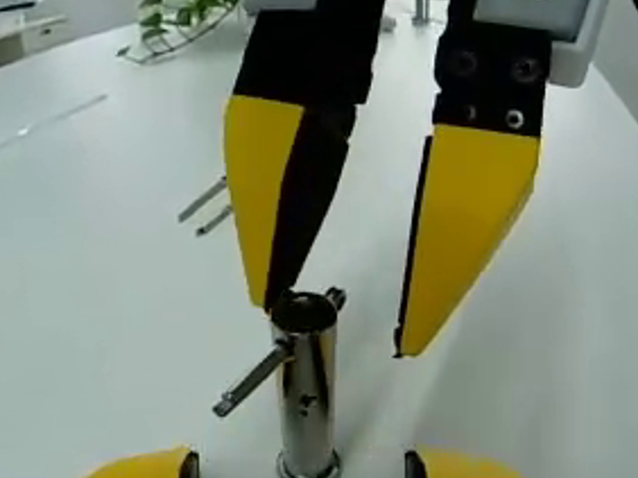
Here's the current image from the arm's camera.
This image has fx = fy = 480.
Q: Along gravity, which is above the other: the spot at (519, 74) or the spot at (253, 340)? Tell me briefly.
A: The one that's higher is the spot at (519, 74).
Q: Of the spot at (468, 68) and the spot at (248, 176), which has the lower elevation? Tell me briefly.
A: Of the spot at (468, 68) and the spot at (248, 176), the spot at (248, 176) is lower.
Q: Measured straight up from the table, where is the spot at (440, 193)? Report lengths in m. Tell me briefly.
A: The spot at (440, 193) is 0.087 metres above the table.
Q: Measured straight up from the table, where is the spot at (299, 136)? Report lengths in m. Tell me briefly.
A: The spot at (299, 136) is 0.092 metres above the table.
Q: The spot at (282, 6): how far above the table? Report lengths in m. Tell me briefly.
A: Relative to the table, the height of the spot at (282, 6) is 0.118 metres.
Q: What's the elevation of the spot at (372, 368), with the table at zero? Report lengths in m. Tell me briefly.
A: The spot at (372, 368) is 0.000 metres above the table.
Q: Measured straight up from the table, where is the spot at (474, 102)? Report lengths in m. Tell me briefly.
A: Measured up from the table, the spot at (474, 102) is at 0.103 metres.
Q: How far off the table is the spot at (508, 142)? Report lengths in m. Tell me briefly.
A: Measured up from the table, the spot at (508, 142) is at 0.097 metres.
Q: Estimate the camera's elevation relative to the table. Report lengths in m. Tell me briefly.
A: The camera is 0.127 metres above the table.
